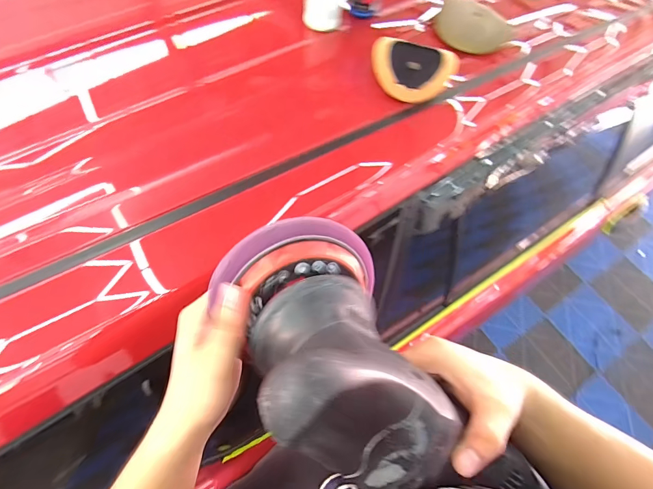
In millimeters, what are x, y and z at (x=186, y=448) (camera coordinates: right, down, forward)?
(-105, 154, 279)

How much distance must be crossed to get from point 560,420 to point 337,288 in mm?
215

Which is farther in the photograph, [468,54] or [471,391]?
[468,54]

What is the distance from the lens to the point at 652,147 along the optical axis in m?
1.459

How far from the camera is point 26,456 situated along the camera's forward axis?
102.5 centimetres

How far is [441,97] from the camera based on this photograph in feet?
2.012

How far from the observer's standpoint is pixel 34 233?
0.502 meters

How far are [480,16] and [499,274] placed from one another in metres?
0.672

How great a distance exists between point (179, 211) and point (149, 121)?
151mm

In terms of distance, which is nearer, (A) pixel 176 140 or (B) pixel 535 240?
(A) pixel 176 140

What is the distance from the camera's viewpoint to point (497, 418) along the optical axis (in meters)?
0.252

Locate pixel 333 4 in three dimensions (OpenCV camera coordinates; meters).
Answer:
(0.013, -0.420, 0.647)

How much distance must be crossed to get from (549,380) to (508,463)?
2.284 meters

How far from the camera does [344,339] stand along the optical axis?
236 millimetres

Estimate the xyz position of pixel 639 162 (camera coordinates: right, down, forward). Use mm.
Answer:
(1213, -317, 1432)

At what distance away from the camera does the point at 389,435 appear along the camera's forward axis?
21.5 cm

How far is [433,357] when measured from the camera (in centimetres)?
29.2

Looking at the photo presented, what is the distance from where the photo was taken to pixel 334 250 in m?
0.300

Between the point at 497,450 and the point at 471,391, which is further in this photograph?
the point at 471,391

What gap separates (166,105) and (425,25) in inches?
20.03

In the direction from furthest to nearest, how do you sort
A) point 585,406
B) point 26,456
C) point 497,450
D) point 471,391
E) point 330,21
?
point 585,406, point 26,456, point 330,21, point 471,391, point 497,450

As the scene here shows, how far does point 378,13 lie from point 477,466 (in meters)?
0.758

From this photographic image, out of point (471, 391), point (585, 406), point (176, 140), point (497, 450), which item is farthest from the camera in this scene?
point (585, 406)
